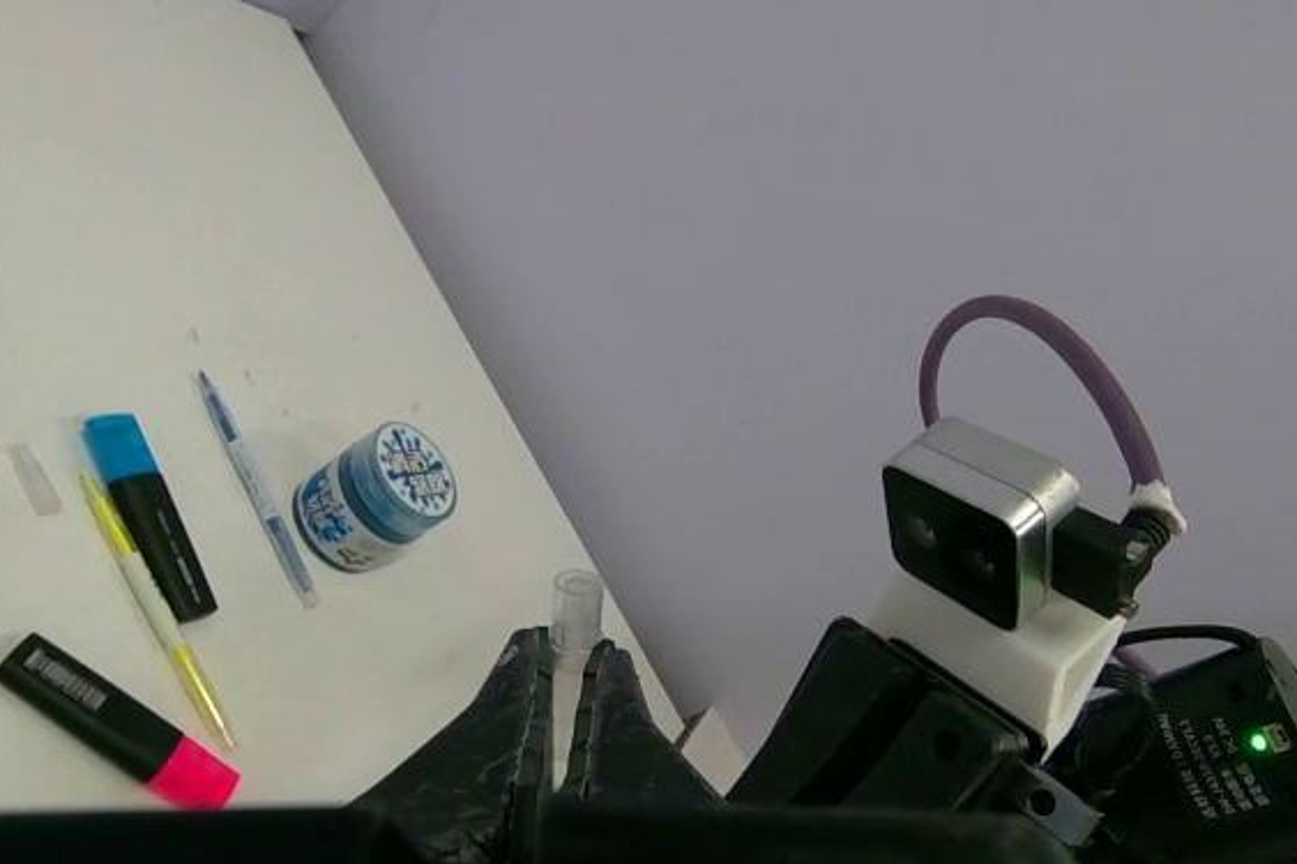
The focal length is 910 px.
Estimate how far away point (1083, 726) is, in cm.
26.6
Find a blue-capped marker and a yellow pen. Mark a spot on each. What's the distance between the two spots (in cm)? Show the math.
Blue-capped marker: at (132, 478), depth ≈ 42.3 cm
Yellow pen: at (157, 611), depth ≈ 41.2 cm
Offset across the image ≈ 6.5 cm
Depth offset = 42.3 − 41.2 = 1.1 cm
Distance = √(offset across the image² + depth offset²) = √(6.5² + 1.1²) = 6.6 cm
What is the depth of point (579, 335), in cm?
78.0
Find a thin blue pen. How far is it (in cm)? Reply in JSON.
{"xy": [284, 547], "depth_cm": 49.6}
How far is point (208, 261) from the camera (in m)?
0.552
